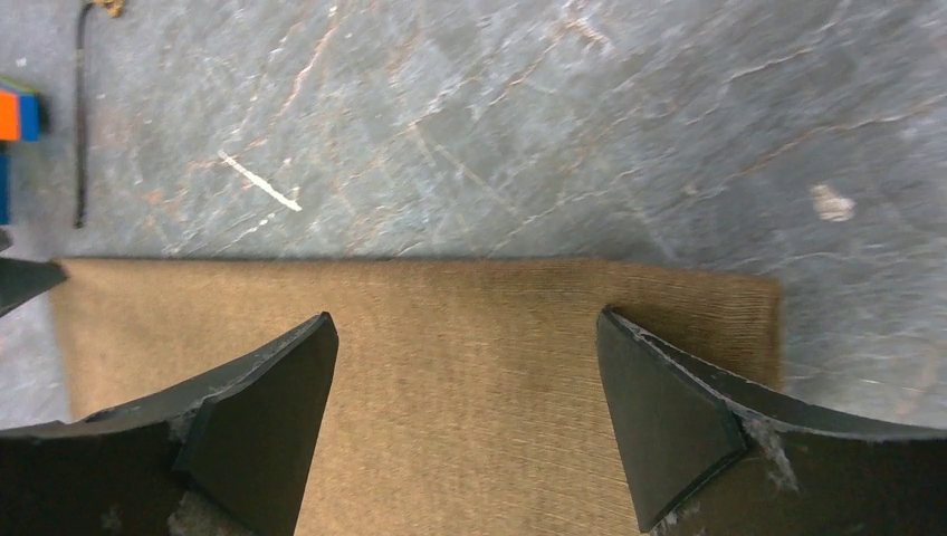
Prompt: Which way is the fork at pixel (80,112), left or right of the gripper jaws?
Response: For the fork at pixel (80,112), it's left.

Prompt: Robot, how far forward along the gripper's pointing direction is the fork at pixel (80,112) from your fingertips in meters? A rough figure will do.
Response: Roughly 0.22 m.

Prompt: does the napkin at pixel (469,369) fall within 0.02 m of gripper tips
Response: no

